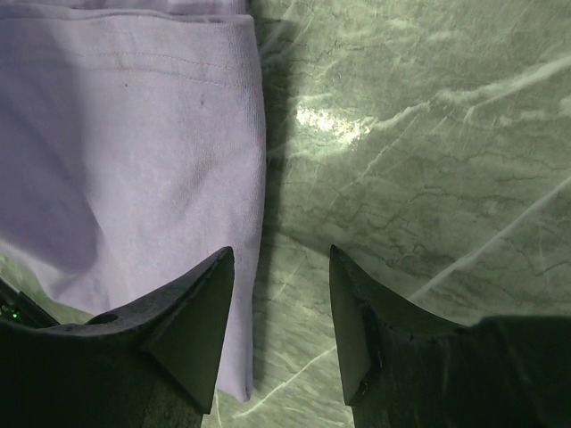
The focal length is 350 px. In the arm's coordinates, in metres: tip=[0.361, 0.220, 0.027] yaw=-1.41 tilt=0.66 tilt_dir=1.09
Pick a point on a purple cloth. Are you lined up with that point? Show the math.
Purple cloth: at (134, 127)
Spot straight below the gripper: (296, 241)
Offset right in the image ≈ -0.078 m
Offset up in the image ≈ 0.045 m
Image right, in the arm's axes = (cos(yaw), sin(yaw)) = (cos(-1.41), sin(-1.41)) = (0.160, -0.987)
Image up, in the arm's axes = (-sin(yaw), cos(yaw)) = (0.987, 0.160)
Move = offset right × image right + offset up × image up = -0.078 × (0.160, -0.987) + 0.045 × (0.987, 0.160) = (0.032, 0.084) m
Goal = tip + move = (0.361, 0.220) + (0.032, 0.084) = (0.393, 0.304) m
Length of the move = √(0.032² + 0.084²) = 0.090 m
Lined up (within 0.02 m)? 0.090 ≥ 0.02, so no
